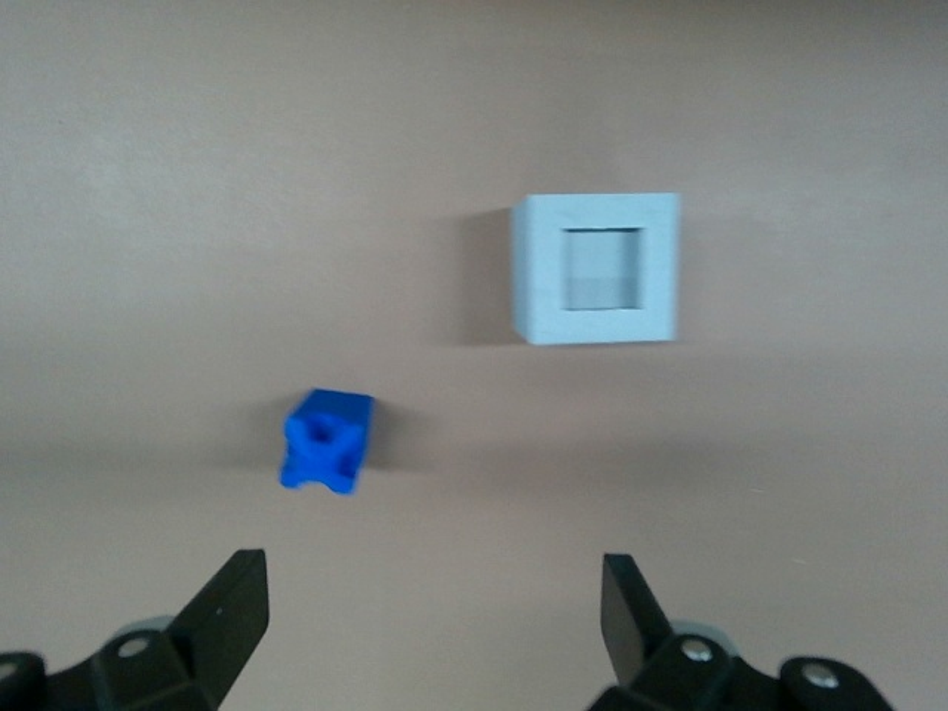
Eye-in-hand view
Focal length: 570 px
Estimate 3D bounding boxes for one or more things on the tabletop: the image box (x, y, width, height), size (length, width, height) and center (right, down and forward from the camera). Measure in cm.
- blue plastic block: [280, 390, 93, 105], [4.9, 4.7, 9.3], [-9.3, 5.2, 38.4] cm
- blue plastic block: [511, 194, 167, 151], [9.7, 9.0, 7.9], [7.4, -5.9, 38.6] cm

